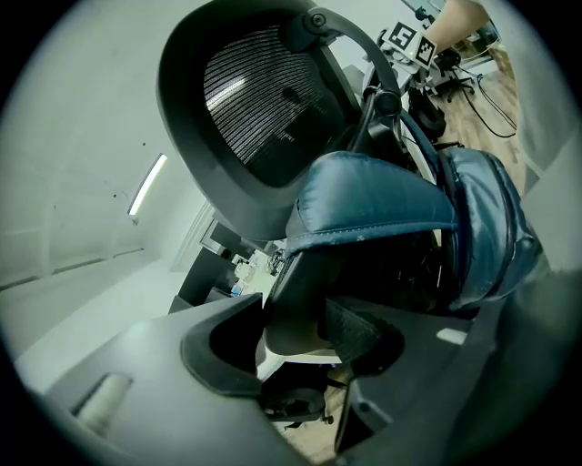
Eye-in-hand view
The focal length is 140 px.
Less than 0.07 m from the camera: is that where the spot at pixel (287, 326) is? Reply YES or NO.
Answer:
NO
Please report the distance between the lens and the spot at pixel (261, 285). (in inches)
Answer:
Roughly 24.6 in.
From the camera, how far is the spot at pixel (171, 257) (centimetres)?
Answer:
The spot at pixel (171, 257) sits about 258.7 cm away.
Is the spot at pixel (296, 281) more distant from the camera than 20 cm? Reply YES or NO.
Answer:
NO
